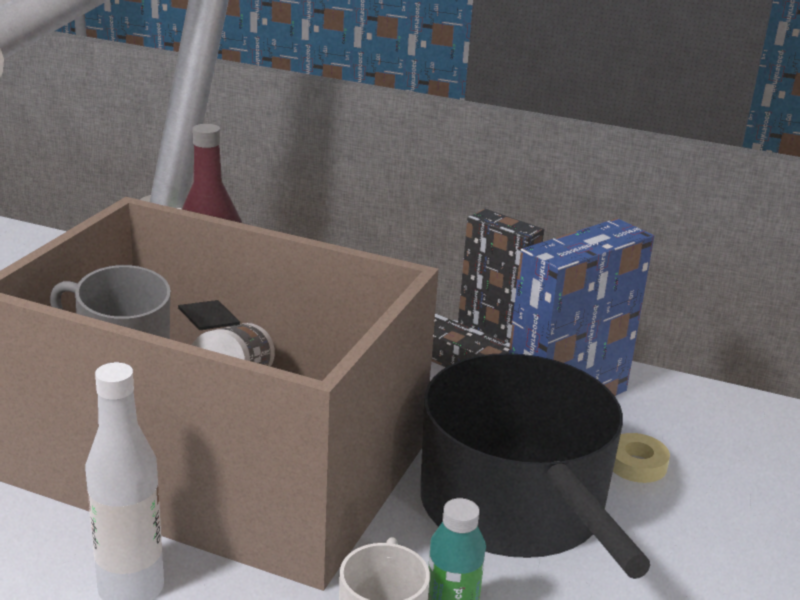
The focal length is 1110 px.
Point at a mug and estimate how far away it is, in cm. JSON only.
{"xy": [384, 573], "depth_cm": 97.9}
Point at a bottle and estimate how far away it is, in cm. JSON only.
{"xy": [457, 554], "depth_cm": 95.2}
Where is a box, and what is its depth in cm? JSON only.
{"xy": [493, 270], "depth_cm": 138.8}
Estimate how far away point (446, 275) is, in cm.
172.1
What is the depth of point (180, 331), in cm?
130.1
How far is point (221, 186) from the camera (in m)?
1.268
